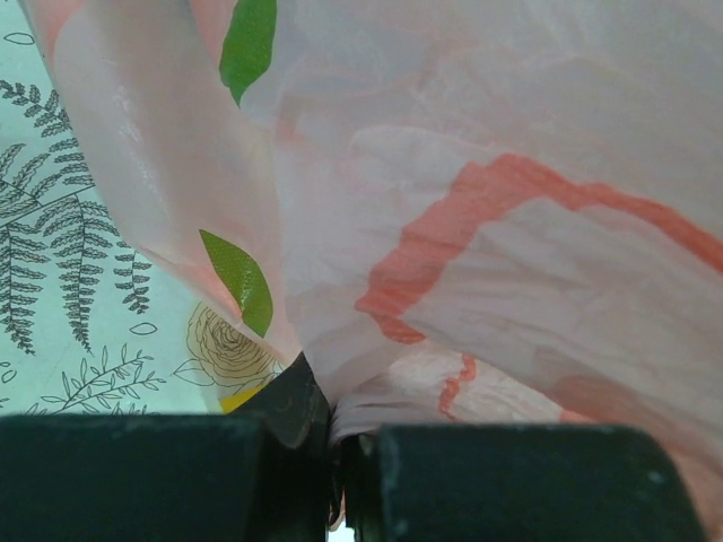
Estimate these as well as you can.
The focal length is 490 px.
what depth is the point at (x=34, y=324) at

16.5 cm from the camera.

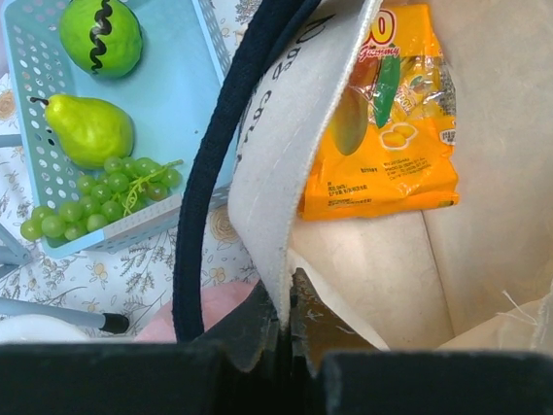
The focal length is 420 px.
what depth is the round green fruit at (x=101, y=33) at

42.2 cm from the camera.

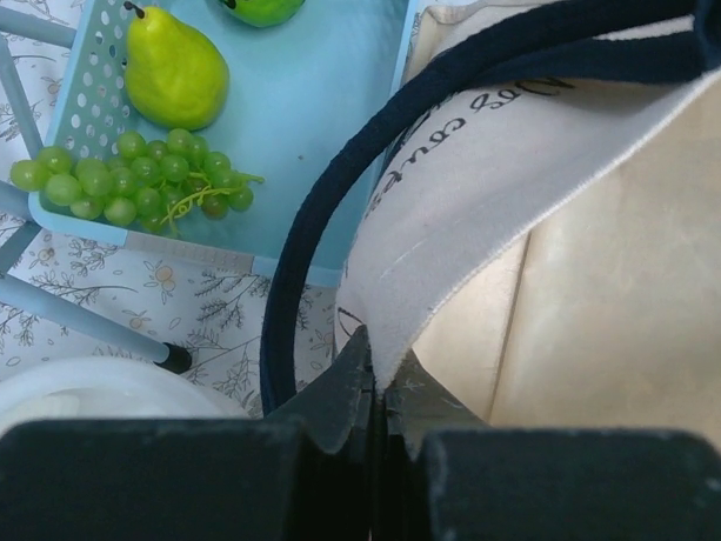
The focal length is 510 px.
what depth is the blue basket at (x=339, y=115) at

40.5 cm from the camera.

